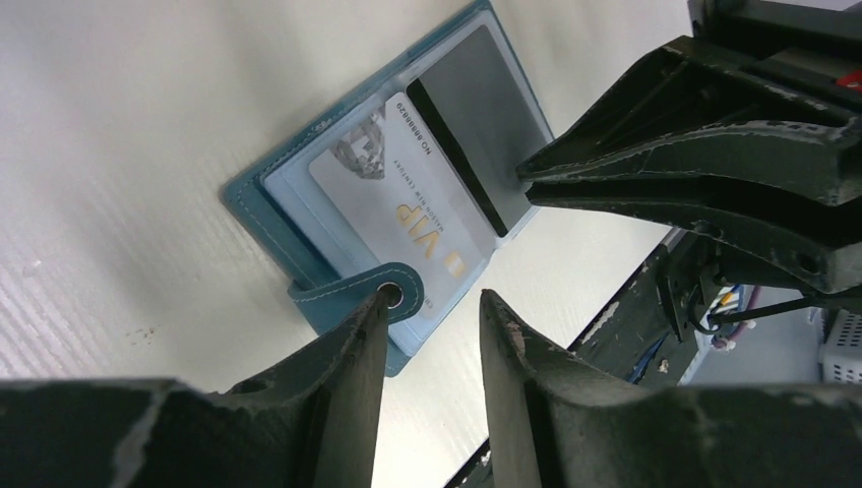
[request] The pale credit card: nearer than 0.1 m to the end effector's fingertips?
[reply] Yep.
